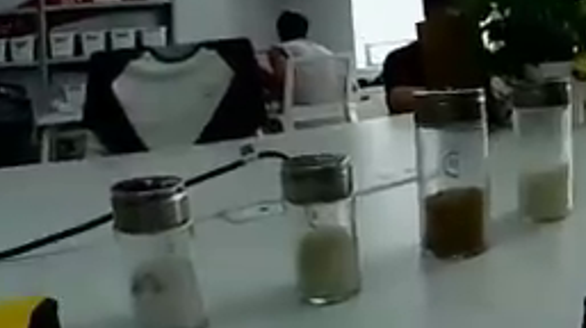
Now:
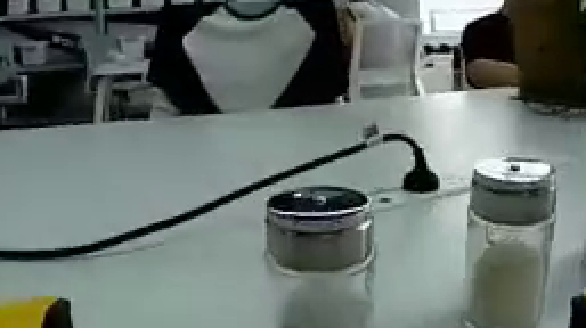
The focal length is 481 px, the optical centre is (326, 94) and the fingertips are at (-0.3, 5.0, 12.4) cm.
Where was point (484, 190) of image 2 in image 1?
[290, 177]
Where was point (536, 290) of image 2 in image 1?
[350, 262]
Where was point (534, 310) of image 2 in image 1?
[350, 279]
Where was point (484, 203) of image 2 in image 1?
[293, 190]
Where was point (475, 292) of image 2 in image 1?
[300, 267]
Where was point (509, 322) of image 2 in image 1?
[330, 289]
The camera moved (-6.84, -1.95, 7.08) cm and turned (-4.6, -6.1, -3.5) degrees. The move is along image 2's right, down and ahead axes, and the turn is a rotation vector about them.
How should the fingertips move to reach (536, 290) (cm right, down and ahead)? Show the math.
In image 1: (350, 262)
Lens distortion: too large to triangulate
Depth ≈ 21.6 cm
Right of the camera ≈ 10.9 cm
Down from the camera ≈ 10.1 cm
Offset = (right, down, depth) - fingertips = (10.9, 10.1, 21.6) - (-0.3, 5.0, 12.4) = (11.2, 5.1, 9.2) cm
If I closed now, would that point be between the fingertips? no
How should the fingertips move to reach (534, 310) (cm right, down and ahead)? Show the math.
In image 1: (350, 279)
Lens distortion: too large to triangulate
Depth ≈ 21.7 cm
Right of the camera ≈ 11.0 cm
Down from the camera ≈ 11.4 cm
Offset = (right, down, depth) - fingertips = (11.0, 11.4, 21.7) - (-0.3, 5.0, 12.4) = (11.3, 6.4, 9.3) cm
If I closed now, would that point be between the fingertips? no
